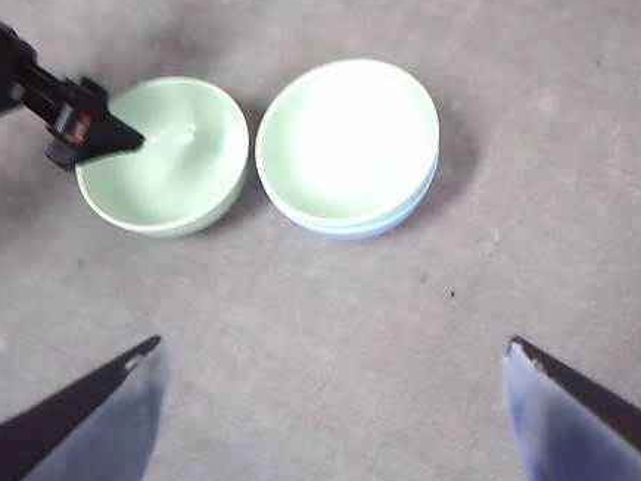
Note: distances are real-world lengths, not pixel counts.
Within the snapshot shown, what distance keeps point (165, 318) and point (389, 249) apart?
180 mm

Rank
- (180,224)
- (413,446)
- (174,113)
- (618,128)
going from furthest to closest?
(174,113) → (618,128) → (180,224) → (413,446)

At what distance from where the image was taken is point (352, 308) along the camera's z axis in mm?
494

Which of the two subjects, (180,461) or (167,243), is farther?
(167,243)

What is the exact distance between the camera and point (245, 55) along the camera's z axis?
604 mm

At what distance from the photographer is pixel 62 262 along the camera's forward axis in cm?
54.6

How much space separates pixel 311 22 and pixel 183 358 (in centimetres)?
32.2

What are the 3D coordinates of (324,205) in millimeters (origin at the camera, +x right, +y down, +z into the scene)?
(3, -27, 512)

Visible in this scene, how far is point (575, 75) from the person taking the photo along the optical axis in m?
0.54

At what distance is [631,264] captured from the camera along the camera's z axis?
0.47 metres

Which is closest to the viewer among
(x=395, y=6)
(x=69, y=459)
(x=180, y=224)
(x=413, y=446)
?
(x=69, y=459)

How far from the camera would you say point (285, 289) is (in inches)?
20.06

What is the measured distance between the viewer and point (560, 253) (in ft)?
1.58

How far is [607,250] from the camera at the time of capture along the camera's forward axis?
47.8 cm

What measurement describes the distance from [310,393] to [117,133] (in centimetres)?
23.5

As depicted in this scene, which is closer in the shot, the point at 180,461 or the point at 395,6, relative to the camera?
the point at 180,461

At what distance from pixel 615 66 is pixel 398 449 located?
351mm

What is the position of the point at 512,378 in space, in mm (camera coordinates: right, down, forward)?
(36, 26, 126)

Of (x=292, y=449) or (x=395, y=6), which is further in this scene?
(x=395, y=6)

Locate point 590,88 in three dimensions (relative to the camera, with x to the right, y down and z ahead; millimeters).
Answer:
(219, -123, 533)

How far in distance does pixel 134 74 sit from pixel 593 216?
0.42 m

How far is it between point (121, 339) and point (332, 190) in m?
0.20

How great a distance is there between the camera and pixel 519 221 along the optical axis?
19.61 inches
